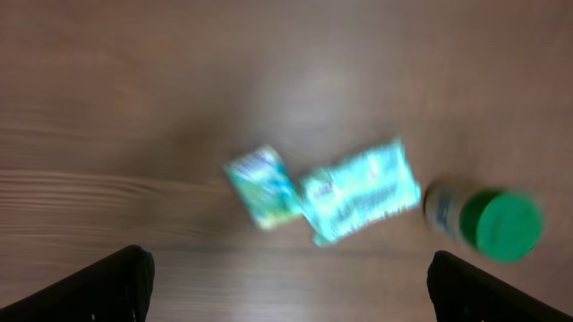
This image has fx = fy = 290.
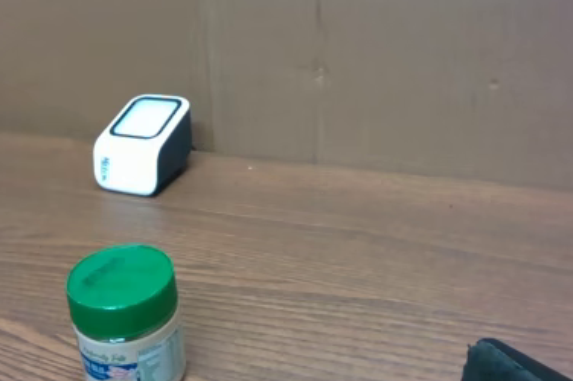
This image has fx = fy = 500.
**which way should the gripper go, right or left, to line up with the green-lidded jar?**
left

